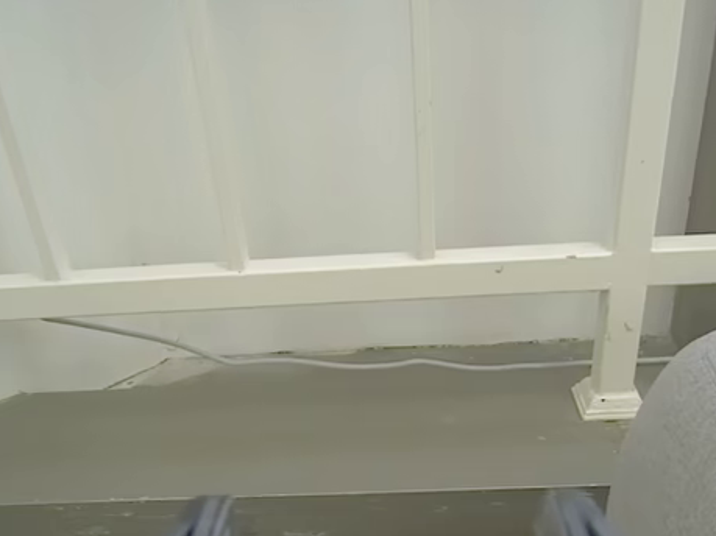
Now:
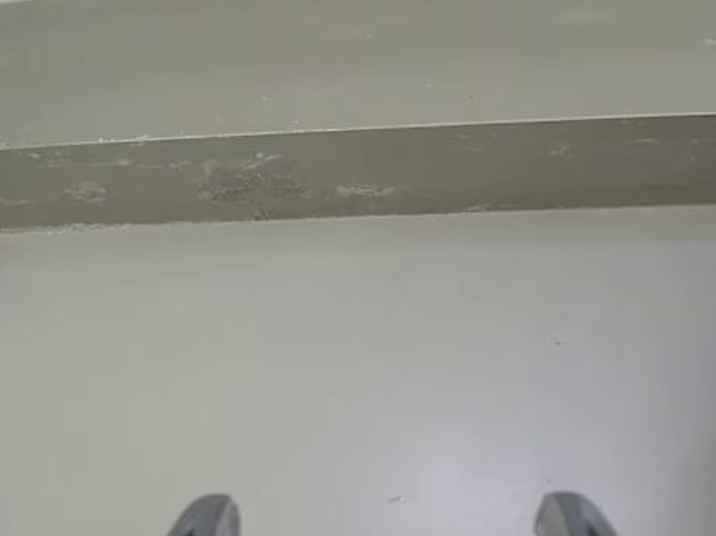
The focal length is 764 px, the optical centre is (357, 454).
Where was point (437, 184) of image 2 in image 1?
[356, 532]
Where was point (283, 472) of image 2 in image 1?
out of view
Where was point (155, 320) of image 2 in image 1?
out of view
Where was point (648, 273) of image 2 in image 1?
out of view
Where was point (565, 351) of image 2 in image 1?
out of view
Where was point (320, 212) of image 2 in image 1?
out of view
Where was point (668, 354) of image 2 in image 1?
out of view
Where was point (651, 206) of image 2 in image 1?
out of view
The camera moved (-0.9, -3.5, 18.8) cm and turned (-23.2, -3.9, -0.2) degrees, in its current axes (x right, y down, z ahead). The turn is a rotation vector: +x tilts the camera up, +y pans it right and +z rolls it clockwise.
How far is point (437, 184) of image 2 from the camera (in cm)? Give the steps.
Match in image 1: (356, 532)
Lens distortion: small
Without the rotation = (356, 532) rotated by (23.2, 3.9, 0.2) degrees = (410, 215)
Shift in y = 215 − 184 = 31 px
Pixels from centre = 215 − 454 = -239 px
Depth = (focal length × move down − pixels from centre × move ahead) / shift = (764 × (-3.5) − (-239) × 18.8) / 31 = (-2674 − (-4493.2)) / 31 = 1819.2 / 31 = 58.7 cm
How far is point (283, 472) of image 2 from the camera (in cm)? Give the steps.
Match in image 1: out of view, so can't triangulate
Depth by eye ≈ 48.4 cm
